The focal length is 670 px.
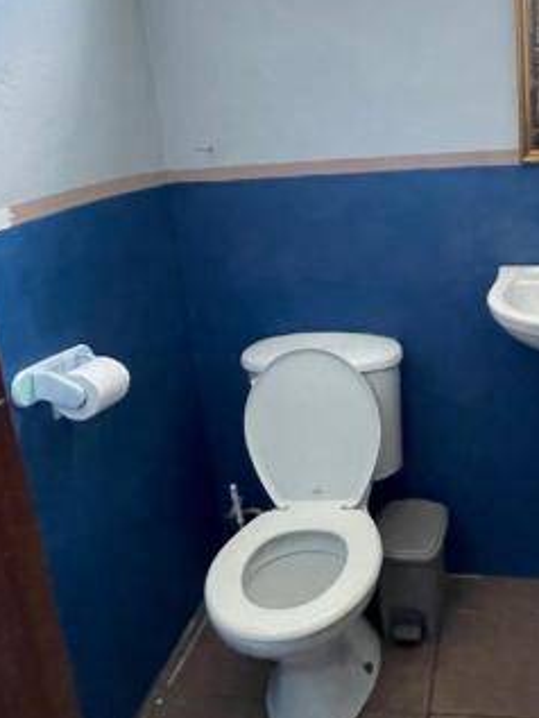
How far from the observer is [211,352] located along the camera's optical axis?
6.57 feet

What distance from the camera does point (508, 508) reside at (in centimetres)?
188

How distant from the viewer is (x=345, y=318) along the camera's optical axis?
1.83 metres

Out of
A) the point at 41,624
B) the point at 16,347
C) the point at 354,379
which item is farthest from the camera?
the point at 354,379

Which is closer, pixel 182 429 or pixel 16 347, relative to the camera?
pixel 16 347

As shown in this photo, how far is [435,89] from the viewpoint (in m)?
1.53

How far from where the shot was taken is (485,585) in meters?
1.96

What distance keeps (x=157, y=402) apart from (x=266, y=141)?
0.72 meters

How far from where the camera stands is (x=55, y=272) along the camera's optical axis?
1.49 metres

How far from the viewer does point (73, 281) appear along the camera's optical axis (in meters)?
1.54

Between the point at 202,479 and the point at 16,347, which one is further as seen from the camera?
the point at 202,479

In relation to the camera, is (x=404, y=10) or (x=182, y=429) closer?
(x=404, y=10)

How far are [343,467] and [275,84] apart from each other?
0.99 meters

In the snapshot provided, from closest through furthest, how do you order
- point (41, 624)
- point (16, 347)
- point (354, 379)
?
point (41, 624)
point (16, 347)
point (354, 379)

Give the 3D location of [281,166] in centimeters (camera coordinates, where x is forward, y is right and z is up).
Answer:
(173, 4, 51)

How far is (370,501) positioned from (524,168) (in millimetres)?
1030

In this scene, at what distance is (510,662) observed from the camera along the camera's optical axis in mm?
1711

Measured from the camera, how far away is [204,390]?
2.05m

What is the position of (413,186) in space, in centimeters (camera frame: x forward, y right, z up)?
(163, 37, 44)

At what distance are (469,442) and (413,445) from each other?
0.16 metres

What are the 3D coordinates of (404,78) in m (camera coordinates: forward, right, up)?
(1.54, 0.33, 0.69)

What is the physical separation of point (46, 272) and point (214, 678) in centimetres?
111

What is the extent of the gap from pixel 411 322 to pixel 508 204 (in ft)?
1.35
